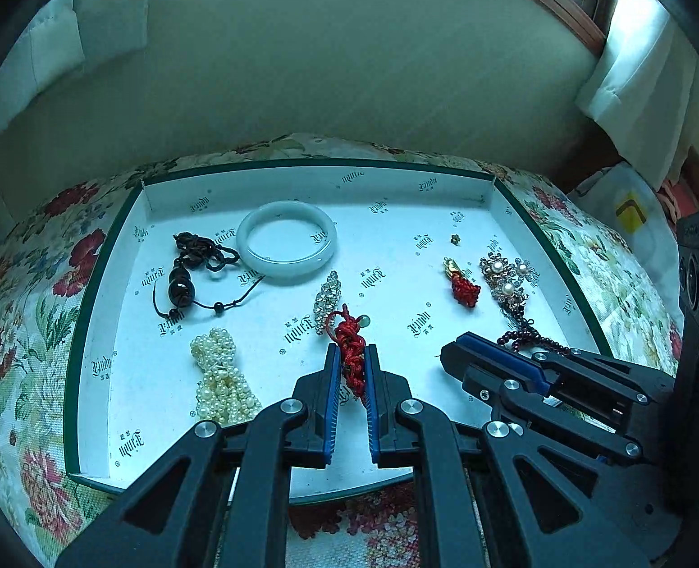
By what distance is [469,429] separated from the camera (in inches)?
2.78

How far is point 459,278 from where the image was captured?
7.09 inches

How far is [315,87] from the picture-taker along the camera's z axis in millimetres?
302

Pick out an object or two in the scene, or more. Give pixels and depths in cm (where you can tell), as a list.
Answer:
- red knotted charm (351, 350): 12.3 cm
- white tray (101, 309)

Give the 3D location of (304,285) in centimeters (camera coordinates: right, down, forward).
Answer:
(-2.8, 0.1, 17.1)

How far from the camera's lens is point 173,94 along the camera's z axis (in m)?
0.231

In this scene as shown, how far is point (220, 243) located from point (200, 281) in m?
0.034

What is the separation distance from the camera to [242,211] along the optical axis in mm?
204

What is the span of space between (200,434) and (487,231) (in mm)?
263

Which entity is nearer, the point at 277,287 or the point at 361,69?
the point at 277,287

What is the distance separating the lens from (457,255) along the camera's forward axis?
210 mm

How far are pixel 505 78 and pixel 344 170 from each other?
0.393 metres

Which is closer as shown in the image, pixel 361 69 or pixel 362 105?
pixel 361 69

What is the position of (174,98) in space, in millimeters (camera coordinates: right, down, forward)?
(-218, -231, 235)

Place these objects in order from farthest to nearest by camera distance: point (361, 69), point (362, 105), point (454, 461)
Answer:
1. point (362, 105)
2. point (361, 69)
3. point (454, 461)

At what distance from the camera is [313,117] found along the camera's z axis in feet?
1.121

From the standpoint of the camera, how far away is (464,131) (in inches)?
16.15

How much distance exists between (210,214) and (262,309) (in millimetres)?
101
